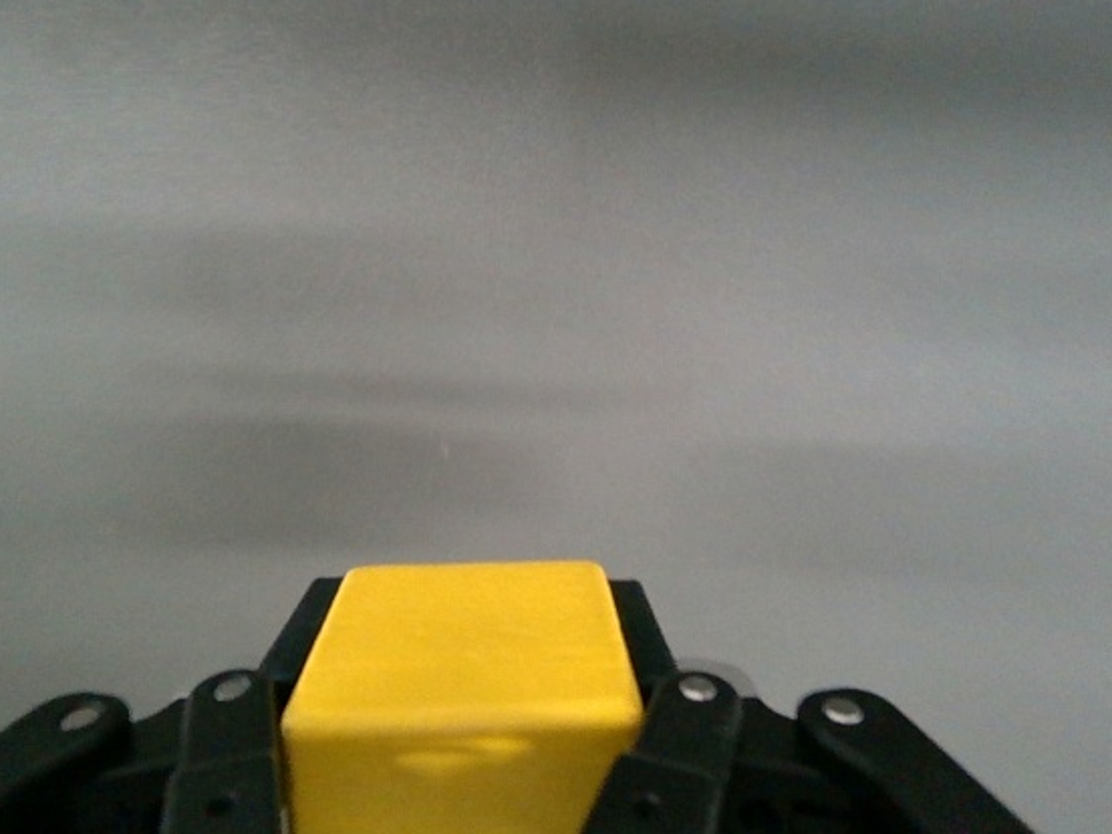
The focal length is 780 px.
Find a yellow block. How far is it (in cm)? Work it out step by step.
Position in the image: (464, 702)
Opposite edges: (293, 698), (637, 698)
Apparent size = 637 - 293 = 344 px
Actual size ≈ 4.8 cm
Depth = focal length * actual size / apparent size = 780 * 4.8 / 344 = 10.9 cm
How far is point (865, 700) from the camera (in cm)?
10.7
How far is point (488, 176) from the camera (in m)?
0.288
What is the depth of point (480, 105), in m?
0.282
